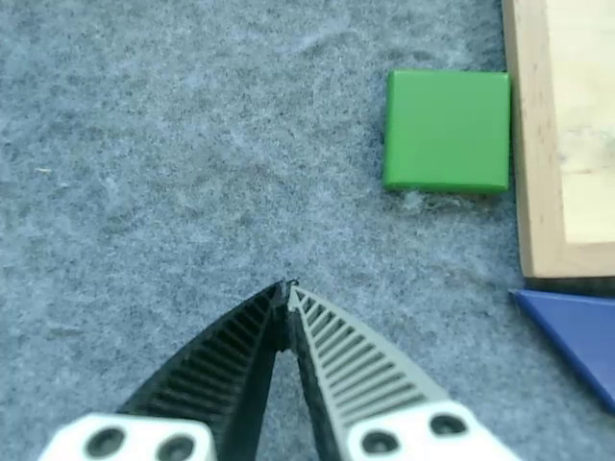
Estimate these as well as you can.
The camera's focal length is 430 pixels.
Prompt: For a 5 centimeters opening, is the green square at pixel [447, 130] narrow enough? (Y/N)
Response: Y

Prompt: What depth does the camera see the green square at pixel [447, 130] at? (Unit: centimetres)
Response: 12.4 centimeters

